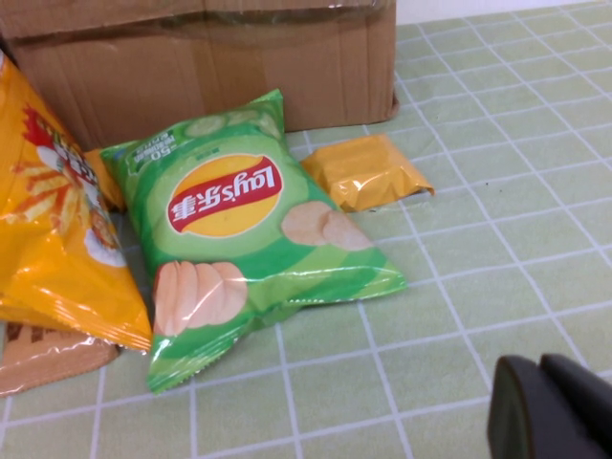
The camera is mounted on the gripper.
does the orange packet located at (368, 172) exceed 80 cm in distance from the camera No
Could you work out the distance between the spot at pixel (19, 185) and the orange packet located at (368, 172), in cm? 20.7 cm
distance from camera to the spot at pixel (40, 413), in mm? 298 mm
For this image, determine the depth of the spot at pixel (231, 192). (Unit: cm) 32.7 cm
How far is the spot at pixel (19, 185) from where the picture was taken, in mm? 264 mm
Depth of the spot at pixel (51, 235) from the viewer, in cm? 26.9 cm
